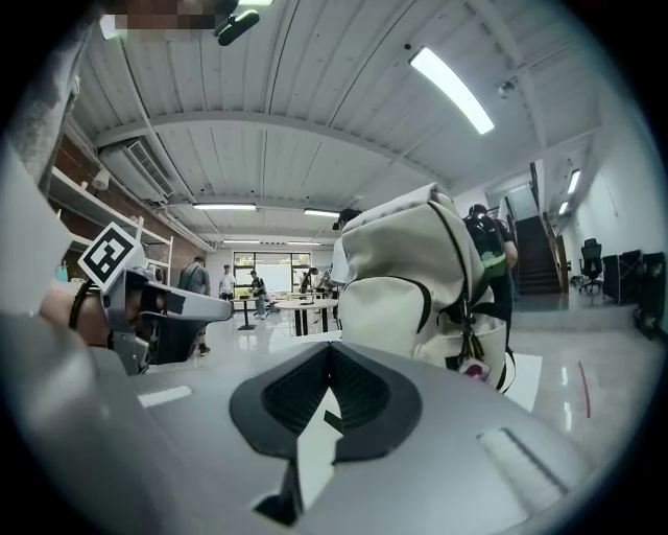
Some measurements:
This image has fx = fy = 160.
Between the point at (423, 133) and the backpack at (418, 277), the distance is 2.5 meters.
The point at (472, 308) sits 0.2 meters from the camera.
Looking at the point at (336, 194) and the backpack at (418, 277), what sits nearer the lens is the backpack at (418, 277).
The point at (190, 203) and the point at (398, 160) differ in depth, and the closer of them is the point at (398, 160).
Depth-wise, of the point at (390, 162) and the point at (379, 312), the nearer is the point at (379, 312).
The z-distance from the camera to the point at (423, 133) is 1.6 meters.
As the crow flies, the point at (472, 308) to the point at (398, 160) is 2.5 meters.
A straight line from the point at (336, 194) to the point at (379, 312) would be 3.4 meters long.
